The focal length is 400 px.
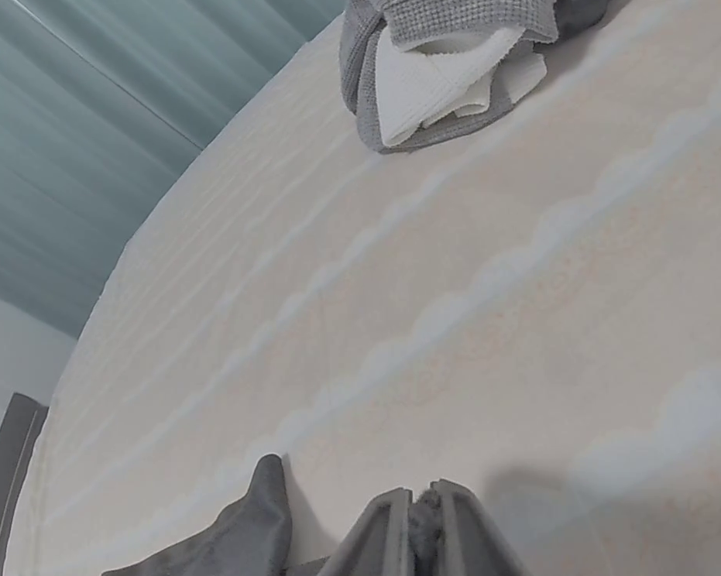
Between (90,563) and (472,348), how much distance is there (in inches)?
15.32

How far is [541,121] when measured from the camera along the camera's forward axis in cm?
16.5

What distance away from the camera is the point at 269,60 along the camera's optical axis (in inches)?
51.27

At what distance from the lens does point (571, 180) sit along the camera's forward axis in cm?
13.5

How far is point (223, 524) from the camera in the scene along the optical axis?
0.164 meters

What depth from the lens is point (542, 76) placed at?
0.571 feet

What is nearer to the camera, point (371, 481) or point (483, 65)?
point (371, 481)

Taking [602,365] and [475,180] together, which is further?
[475,180]

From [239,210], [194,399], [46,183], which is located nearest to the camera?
[194,399]

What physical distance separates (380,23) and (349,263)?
18.2 centimetres

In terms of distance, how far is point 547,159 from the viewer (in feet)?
0.494

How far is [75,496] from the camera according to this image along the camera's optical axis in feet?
1.308

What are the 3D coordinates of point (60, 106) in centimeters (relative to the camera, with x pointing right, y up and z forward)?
(-119.8, 69.7, 131.5)

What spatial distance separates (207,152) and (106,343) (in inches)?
23.94

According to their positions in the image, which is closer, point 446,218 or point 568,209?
point 568,209

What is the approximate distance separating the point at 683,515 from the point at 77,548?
0.491m

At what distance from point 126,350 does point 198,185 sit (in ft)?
1.380

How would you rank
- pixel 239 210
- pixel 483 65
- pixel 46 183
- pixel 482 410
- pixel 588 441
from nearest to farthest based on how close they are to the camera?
pixel 588 441 → pixel 482 410 → pixel 483 65 → pixel 239 210 → pixel 46 183

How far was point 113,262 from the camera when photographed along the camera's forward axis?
1870 millimetres

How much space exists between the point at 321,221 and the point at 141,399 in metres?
0.257

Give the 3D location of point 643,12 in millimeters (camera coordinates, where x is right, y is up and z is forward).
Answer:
(143, 146, 151)

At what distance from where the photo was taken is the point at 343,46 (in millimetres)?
303

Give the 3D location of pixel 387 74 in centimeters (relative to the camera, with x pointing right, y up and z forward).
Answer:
(1.3, 12.3, 21.5)
